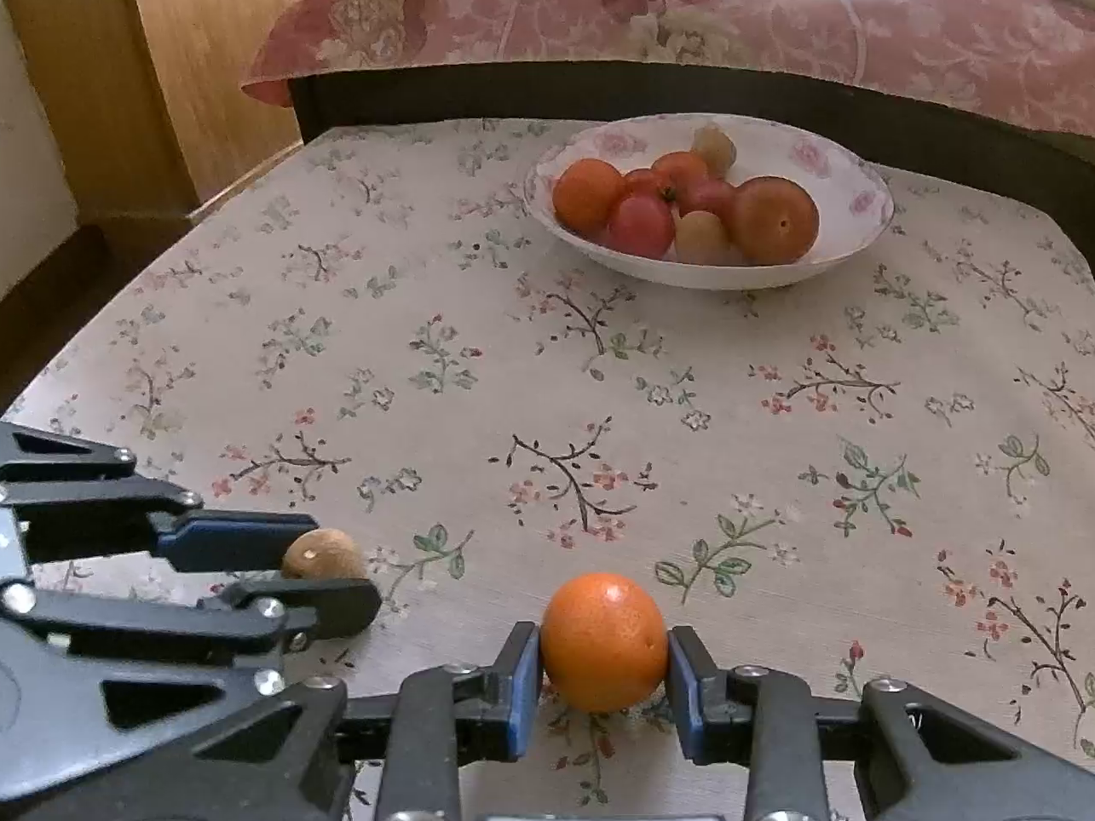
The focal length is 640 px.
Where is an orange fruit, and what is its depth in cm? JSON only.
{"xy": [605, 645], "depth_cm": 13.2}
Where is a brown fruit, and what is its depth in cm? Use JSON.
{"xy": [775, 221], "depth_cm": 24.7}
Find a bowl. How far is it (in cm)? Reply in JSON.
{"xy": [851, 195], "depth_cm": 28.9}
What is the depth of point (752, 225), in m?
0.251
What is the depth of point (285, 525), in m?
0.178
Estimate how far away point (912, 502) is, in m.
0.200
